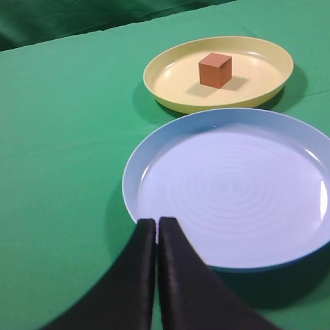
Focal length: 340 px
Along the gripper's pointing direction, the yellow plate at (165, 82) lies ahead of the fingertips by 39.2 centimetres.
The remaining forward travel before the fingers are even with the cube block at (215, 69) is 35.2 centimetres.
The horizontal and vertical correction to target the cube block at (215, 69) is 7.8 centimetres right and 1.6 centimetres up.
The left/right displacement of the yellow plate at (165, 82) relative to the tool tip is 1.5 centimetres right.
